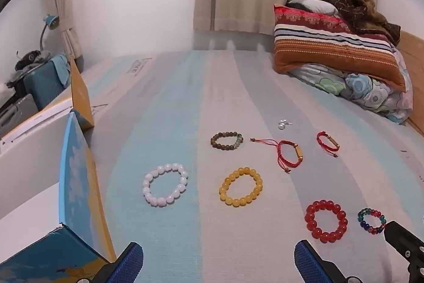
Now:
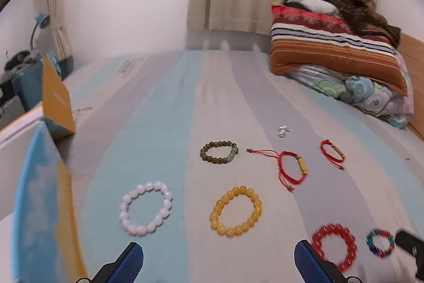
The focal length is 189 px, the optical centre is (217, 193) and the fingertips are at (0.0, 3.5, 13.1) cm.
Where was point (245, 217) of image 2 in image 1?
[248, 192]
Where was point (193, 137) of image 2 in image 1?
[202, 129]
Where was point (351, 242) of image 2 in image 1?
[342, 217]
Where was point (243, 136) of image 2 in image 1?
[247, 128]
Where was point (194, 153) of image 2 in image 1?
[205, 141]
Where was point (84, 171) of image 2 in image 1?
[106, 158]
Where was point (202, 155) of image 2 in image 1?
[212, 143]
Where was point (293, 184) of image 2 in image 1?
[290, 167]
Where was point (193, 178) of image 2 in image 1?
[204, 162]
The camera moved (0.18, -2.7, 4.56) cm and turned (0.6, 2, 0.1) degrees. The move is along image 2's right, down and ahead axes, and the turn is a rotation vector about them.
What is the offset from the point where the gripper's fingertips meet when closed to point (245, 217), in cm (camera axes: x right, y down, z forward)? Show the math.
Match in image 1: (248, 192)
Lens distortion: small
With the camera's turn undone = (248, 192) rotated by (-0.6, -2, -0.1) degrees = (241, 194)
Parallax in y = 194 − 217 = -23 px
Pixels from centre = 194 − 193 = 1 px
Depth = (focal length × move down − pixels from centre × move ahead) ÷ parallax = (189 × (-2.7) − 1 × 4.56) ÷ (-23) = (-510.3 − 4.56) ÷ (-23) = -514.86 ÷ (-23) = 22.4 cm
Right of the camera = (x − centre x) × depth ÷ focal length = (245 − 217) × 22.4 ÷ 189 = 3.3 cm
Down from the camera = (y − centre y) × depth ÷ focal length = (217 − 193) × 22.4 ÷ 189 = 2.8 cm
Offset = (right, down, depth) − fingertips = (3.3, 2.8, 22.4) − (0.0, 3.5, 13.1) = (3.3, -0.7, 9.3) cm
If I closed now, would that point be between the fingertips? no
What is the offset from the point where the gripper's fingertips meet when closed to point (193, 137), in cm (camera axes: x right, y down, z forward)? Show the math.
Match in image 1: (202, 129)
Lens distortion: small
With the camera's turn undone = (202, 129) rotated by (-0.6, -2, -0.1) degrees = (195, 131)
Parallax in y = 131 − 137 = -6 px, too small to triangulate
Depth ≈ 31.9 cm
Right of the camera ≈ -4.3 cm
Down from the camera ≈ -9.7 cm
Offset = (right, down, depth) − fingertips = (-4.3, -9.7, 31.9) − (0.0, 3.5, 13.1) = (-4.3, -13.2, 18.8) cm
If I closed now, would that point be between the fingertips? no
